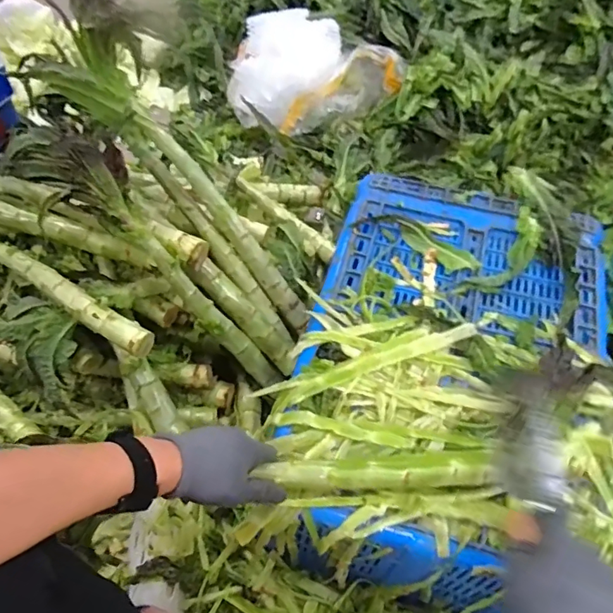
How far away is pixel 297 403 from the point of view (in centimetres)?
58.8

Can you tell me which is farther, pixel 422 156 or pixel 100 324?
pixel 422 156

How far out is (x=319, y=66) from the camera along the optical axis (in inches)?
58.28

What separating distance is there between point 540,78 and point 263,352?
3.657 ft

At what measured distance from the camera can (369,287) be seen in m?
0.703

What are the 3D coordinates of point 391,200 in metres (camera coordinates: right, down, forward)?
(0.135, -0.163, 0.833)

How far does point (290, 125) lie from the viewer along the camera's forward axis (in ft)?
4.875

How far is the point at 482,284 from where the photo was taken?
28.48 inches

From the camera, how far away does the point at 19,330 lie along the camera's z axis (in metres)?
0.785

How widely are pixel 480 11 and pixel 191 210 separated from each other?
1.141m

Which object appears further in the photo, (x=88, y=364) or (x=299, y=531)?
(x=88, y=364)

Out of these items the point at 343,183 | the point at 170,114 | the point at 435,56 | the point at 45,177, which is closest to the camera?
the point at 45,177

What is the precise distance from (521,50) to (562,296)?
1.058 metres

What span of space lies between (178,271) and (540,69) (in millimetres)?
1155

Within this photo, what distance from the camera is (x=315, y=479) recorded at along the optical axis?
19.65 inches

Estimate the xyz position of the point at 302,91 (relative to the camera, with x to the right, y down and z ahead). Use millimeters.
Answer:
(-14, -574, 1466)

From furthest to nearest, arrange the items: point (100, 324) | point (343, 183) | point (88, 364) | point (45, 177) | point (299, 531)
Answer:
point (343, 183), point (45, 177), point (88, 364), point (100, 324), point (299, 531)

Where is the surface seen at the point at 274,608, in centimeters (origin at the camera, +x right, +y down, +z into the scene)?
(-4.4, 41.9, 62.1)

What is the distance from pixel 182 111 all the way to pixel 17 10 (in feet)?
2.184

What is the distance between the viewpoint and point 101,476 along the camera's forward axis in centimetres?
38.6

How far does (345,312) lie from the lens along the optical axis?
672 millimetres

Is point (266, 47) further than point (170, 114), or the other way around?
point (170, 114)

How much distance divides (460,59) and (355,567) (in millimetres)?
1314
